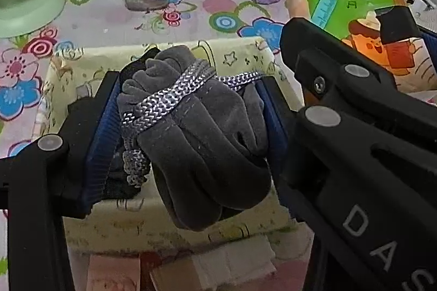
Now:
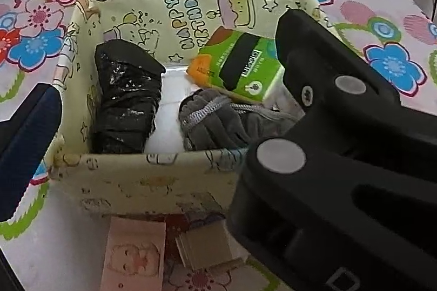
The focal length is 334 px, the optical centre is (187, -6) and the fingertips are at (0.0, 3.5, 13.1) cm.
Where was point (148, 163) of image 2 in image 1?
[118, 209]
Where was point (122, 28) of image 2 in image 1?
[93, 84]
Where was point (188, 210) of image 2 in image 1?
[160, 248]
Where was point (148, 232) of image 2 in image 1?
[124, 268]
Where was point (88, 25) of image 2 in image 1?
[62, 82]
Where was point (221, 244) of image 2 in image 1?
[191, 277]
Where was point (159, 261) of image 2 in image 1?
out of view
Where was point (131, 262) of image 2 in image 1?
out of view
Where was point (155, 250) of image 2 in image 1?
[131, 283]
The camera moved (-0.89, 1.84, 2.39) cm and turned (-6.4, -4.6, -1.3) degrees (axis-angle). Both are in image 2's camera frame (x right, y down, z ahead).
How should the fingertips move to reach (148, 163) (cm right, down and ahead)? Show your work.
Match in image 1: (118, 209)
Lens distortion: too large to triangulate
Depth: about 14.8 cm
Right of the camera: about -1.9 cm
Down from the camera: about 8.3 cm
Offset = (right, down, depth) - fingertips = (-1.9, 8.3, 14.8) - (0.0, 3.5, 13.1) = (-1.9, 4.8, 1.7) cm
Between the fingers? no
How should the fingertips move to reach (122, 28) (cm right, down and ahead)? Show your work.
Match in image 1: (93, 84)
Lens distortion: too large to triangulate
Depth: about 28.6 cm
Right of the camera: about -5.7 cm
Down from the camera: about 3.0 cm
Offset = (right, down, depth) - fingertips = (-5.7, 3.0, 28.6) - (0.0, 3.5, 13.1) = (-5.7, -0.5, 15.5) cm
Between the fingers? no
